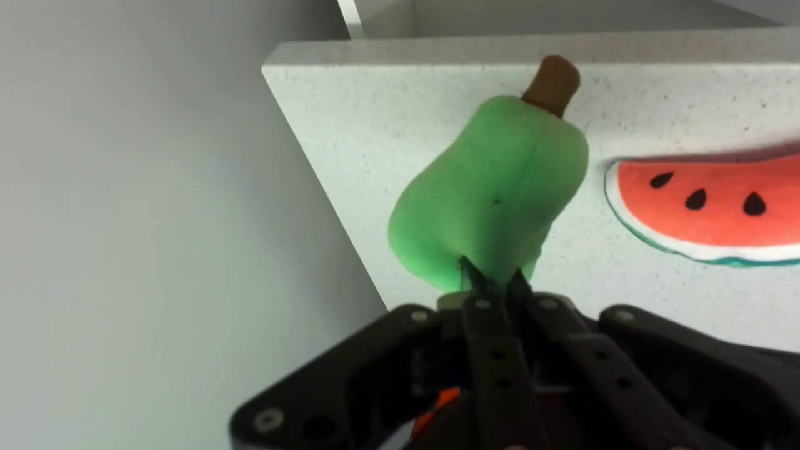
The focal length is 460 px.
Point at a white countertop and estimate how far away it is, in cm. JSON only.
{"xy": [350, 125], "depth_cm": 32.4}
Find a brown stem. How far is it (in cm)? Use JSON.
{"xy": [553, 87], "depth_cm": 16.0}
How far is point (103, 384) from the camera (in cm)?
32.8
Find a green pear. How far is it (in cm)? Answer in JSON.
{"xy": [494, 181], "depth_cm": 15.1}
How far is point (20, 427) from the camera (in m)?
0.283
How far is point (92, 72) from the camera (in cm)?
28.2
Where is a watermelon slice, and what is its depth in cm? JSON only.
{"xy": [718, 206], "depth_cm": 21.3}
